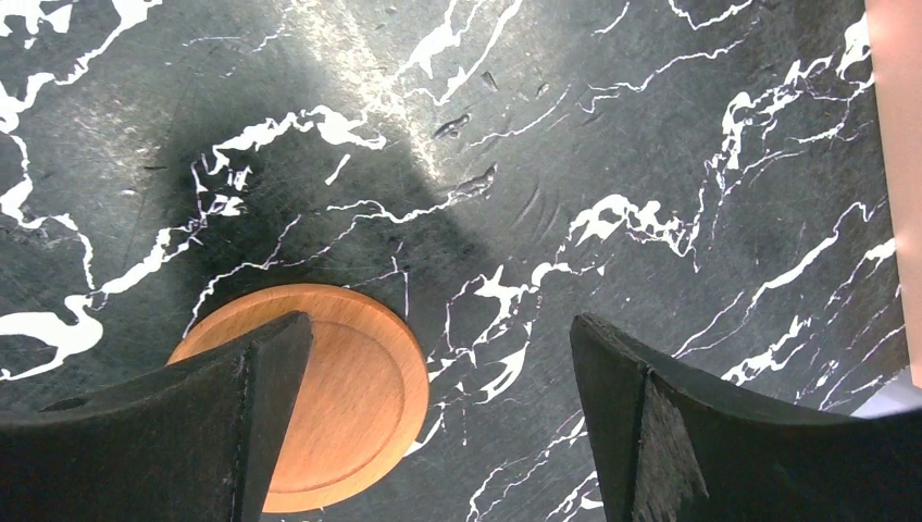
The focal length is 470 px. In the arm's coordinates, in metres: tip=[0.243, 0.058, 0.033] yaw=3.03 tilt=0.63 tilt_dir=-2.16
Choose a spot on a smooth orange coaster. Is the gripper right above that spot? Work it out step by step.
Smooth orange coaster: at (363, 397)
Spot straight below the gripper: (417, 294)
Offset right in the picture ≈ -0.023 m
Offset up in the picture ≈ -0.032 m
Picture right, in the arm's axes = (cos(yaw), sin(yaw)) = (cos(3.03), sin(3.03)) = (-0.994, 0.111)
Picture up, in the arm's axes = (-sin(yaw), cos(yaw)) = (-0.111, -0.994)
Move = offset right × picture right + offset up × picture up = -0.023 × (-0.994, 0.111) + (-0.032) × (-0.111, -0.994) = (0.026, 0.029) m
Target = tip + move = (0.243, 0.058) + (0.026, 0.029) = (0.269, 0.087) m
Length of the move = √(0.026² + 0.029²) = 0.039 m
Lined up (within 0.02 m)? 0.039 ≥ 0.02, so no
